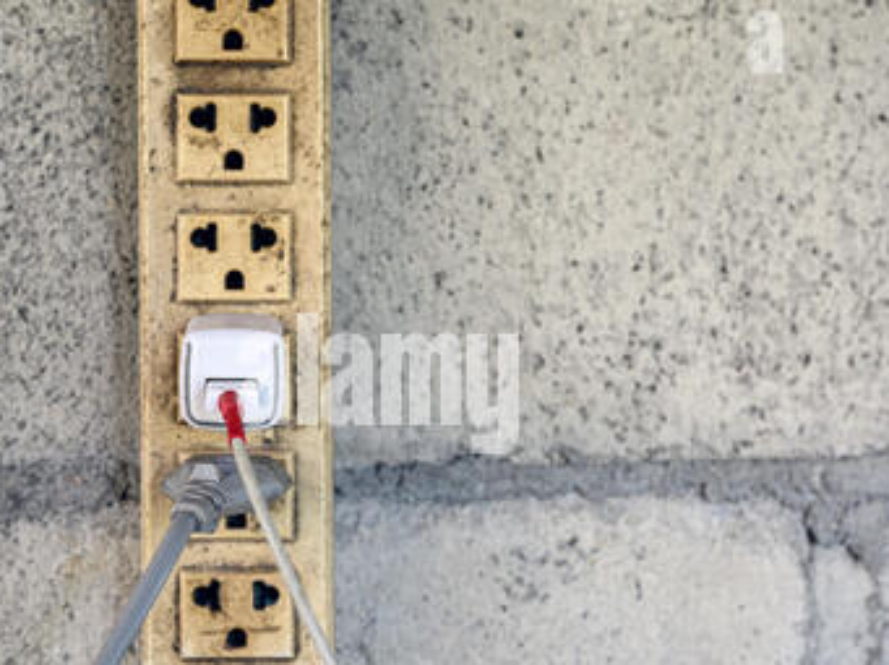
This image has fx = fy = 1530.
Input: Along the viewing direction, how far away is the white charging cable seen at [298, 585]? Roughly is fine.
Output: Roughly 40 centimeters.
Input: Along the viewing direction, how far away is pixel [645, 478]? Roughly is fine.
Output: Roughly 49 centimeters.
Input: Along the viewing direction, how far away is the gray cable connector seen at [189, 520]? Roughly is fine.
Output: Roughly 40 centimeters.
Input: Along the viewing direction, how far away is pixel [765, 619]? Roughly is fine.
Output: Roughly 49 centimeters.
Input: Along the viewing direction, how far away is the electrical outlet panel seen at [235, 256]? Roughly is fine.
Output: Roughly 45 centimeters.
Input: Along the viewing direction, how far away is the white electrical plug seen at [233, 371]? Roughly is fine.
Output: Roughly 43 centimeters.
